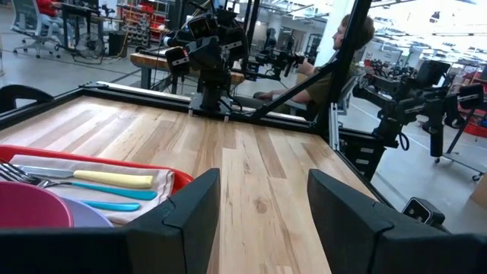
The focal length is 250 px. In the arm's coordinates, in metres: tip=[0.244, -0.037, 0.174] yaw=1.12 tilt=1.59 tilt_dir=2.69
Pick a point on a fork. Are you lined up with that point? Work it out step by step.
Fork: at (12, 173)
Where the gripper would land if it went straight down: below the picture
Offset right in the picture ≈ -0.294 m
Offset up in the picture ≈ 0.193 m
Picture right, in the arm's axes = (cos(yaw), sin(yaw)) = (cos(1.12), sin(1.12)) = (0.436, 0.900)
Picture up, in the arm's axes = (-sin(yaw), cos(yaw)) = (-0.900, 0.436)
Move = offset right * picture right + offset up * picture up = -0.294 * (0.436, 0.900) + 0.193 * (-0.900, 0.436) = (-0.302, -0.180) m
New position = tip + move = (0.244, -0.037) + (-0.302, -0.180) = (-0.058, -0.217) m
Distance to move = sqrt((-0.302)^2 + (-0.180)^2) = 0.352 m
Lined up (within 0.02 m)? 0.352 >= 0.02, so no
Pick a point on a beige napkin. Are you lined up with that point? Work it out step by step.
Beige napkin: at (163, 181)
Where the gripper would land if it went straight down: below the picture
Offset right in the picture ≈ -0.107 m
Offset up in the picture ≈ 0.234 m
Picture right, in the arm's axes = (cos(yaw), sin(yaw)) = (cos(1.12), sin(1.12)) = (0.436, 0.900)
Picture up, in the arm's axes = (-sin(yaw), cos(yaw)) = (-0.900, 0.436)
Move = offset right * picture right + offset up * picture up = -0.107 * (0.436, 0.900) + 0.234 * (-0.900, 0.436) = (-0.257, 0.006) m
New position = tip + move = (0.244, -0.037) + (-0.257, 0.006) = (-0.013, -0.031) m
Distance to move = sqrt((-0.257)^2 + 0.006^2) = 0.257 m
Lined up (within 0.02 m)? 0.257 >= 0.02, so no
